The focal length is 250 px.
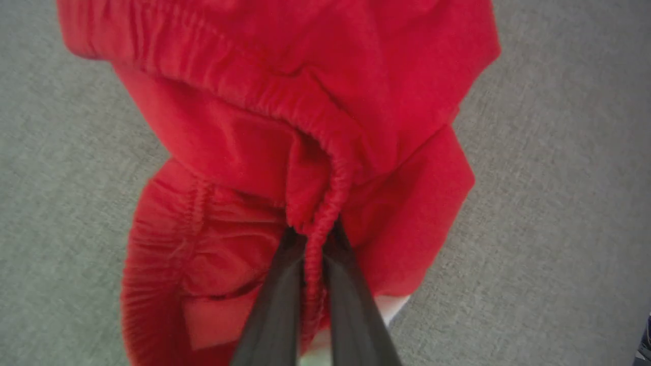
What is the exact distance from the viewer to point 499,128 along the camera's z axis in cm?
11.9

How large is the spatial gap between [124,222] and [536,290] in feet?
0.616

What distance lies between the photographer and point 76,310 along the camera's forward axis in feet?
0.320

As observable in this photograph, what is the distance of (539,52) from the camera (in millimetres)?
129

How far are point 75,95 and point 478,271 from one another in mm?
210

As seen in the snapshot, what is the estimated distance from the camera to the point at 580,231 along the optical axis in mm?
119

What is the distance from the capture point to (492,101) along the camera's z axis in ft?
0.396

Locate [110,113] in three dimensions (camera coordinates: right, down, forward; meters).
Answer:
(-0.102, -0.030, 0.115)

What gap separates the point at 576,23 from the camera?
136mm

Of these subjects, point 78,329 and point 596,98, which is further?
point 596,98

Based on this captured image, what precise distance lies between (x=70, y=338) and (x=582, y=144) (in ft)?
0.842

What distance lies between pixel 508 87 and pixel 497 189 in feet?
0.176

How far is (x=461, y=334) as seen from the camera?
4.12 inches

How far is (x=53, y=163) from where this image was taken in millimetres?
111

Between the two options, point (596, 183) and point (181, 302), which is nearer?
point (181, 302)

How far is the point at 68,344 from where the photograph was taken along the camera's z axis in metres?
0.095

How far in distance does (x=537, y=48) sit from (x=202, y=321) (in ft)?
0.684

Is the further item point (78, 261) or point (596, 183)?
point (596, 183)

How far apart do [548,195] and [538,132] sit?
32mm

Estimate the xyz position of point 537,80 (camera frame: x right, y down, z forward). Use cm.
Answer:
(11.2, -5.0, 12.6)

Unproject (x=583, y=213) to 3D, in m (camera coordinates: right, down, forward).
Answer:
(0.132, 0.019, 0.121)
